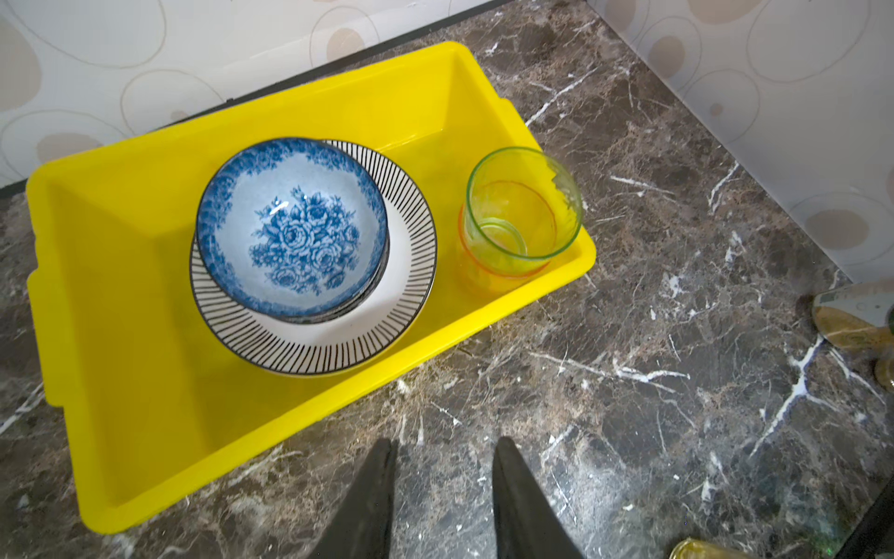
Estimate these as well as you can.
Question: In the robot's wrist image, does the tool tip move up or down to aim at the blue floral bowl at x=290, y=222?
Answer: up

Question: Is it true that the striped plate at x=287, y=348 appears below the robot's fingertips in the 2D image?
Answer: no

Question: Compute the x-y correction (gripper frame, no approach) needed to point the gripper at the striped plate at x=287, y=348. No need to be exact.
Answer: 0.13m left and 0.08m down

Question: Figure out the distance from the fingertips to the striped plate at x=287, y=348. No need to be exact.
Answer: 0.21m

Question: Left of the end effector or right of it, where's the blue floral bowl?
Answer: left

